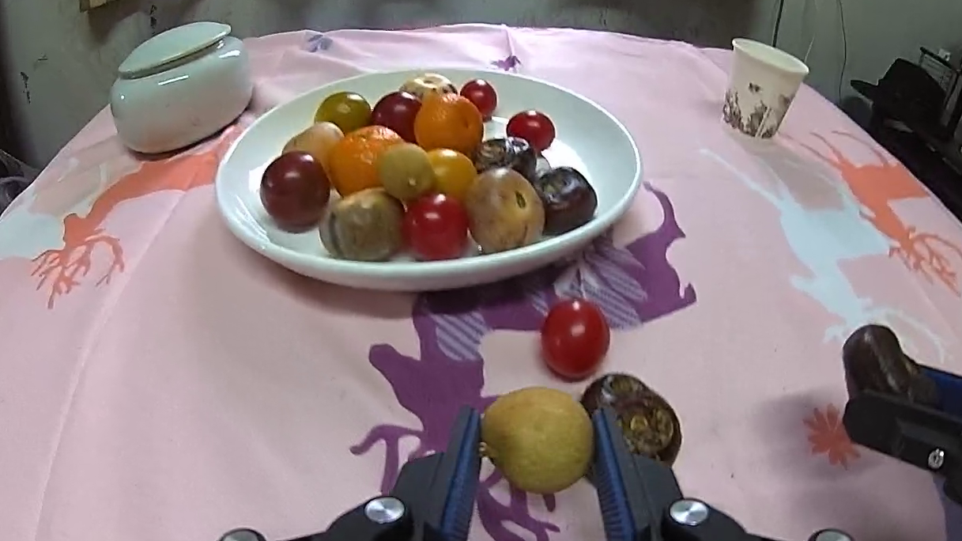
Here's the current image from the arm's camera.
how wide would u say the red tomato @ column 575, row 331 is
[inches] Around 1.1 in.
Give an estimate of the distance between the dark brown fruit @ column 501, row 152 and the paper cup @ column 764, row 84. [inches] Around 9.5 in.
What's the spatial distance between the red tomato @ column 575, row 331 and the white plate @ column 594, row 141? [inches] Around 6.9 in.
